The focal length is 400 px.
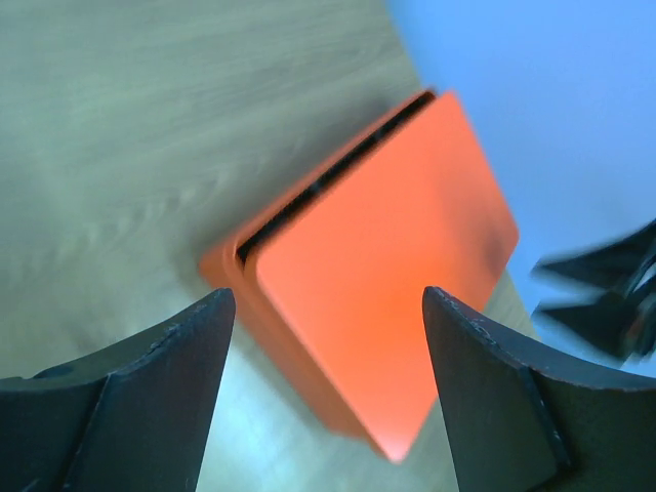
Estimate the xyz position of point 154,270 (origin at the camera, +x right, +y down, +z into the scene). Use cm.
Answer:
(-12.8, 1.5, 28.7)

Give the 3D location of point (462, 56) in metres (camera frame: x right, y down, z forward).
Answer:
(0.180, -0.263, 0.544)

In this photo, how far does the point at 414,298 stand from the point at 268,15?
312 millimetres

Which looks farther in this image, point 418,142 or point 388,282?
point 418,142

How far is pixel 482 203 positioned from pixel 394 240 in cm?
15.6

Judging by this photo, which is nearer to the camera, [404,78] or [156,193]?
[156,193]

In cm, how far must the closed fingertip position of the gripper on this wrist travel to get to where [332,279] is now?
14.9

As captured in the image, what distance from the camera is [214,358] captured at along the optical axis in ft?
0.411

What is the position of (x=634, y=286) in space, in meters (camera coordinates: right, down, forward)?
(0.259, 0.032, 0.339)

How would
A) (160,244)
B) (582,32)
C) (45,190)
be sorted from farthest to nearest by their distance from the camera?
(582,32), (160,244), (45,190)

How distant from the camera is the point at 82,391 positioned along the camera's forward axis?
61 mm

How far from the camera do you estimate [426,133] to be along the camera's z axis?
0.400 meters

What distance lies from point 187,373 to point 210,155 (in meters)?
0.261

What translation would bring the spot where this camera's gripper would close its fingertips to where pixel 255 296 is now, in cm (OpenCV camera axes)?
(-5.0, 1.5, 12.5)

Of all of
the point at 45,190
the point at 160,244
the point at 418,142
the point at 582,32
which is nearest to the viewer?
the point at 45,190

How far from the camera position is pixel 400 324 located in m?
0.333

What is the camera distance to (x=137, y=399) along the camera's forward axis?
0.078m

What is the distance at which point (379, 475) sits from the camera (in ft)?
1.217

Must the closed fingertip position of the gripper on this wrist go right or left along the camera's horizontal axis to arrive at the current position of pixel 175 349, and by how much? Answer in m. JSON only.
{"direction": "left", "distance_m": 0.036}

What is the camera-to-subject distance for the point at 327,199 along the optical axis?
12.09 inches

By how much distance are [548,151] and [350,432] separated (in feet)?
1.450

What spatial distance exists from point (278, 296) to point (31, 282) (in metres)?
0.151

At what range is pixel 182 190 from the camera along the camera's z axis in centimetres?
31.2

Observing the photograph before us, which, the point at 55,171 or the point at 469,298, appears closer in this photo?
the point at 55,171

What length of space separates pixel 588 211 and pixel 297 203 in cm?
42.8

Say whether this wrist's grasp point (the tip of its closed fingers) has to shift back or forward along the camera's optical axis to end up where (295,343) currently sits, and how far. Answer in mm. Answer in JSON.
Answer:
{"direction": "forward", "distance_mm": 130}

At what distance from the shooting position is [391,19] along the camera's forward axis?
519 millimetres
